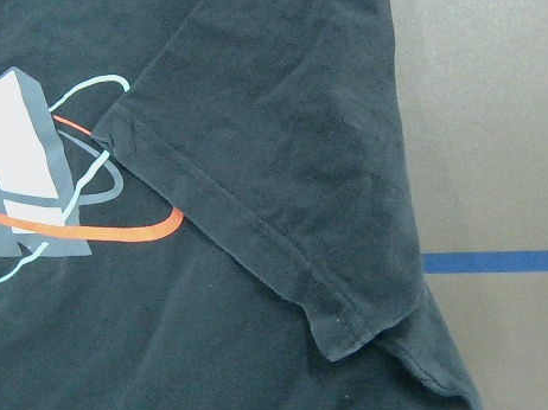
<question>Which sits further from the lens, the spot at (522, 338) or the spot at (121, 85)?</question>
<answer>The spot at (121, 85)</answer>
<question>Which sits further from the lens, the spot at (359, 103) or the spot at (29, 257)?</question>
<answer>The spot at (29, 257)</answer>
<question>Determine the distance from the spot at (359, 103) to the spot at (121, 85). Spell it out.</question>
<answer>One hundred thirty-eight millimetres</answer>
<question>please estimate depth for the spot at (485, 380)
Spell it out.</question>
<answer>Two hundred sixty-two millimetres</answer>
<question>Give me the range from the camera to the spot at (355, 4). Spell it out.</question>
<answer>Two hundred seventy-six millimetres</answer>
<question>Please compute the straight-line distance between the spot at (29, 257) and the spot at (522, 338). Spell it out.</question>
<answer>Two hundred sixty-four millimetres</answer>
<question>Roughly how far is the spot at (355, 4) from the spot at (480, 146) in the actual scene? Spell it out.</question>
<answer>Ninety-five millimetres</answer>
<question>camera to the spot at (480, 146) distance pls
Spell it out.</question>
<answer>Two hundred seventy-two millimetres</answer>
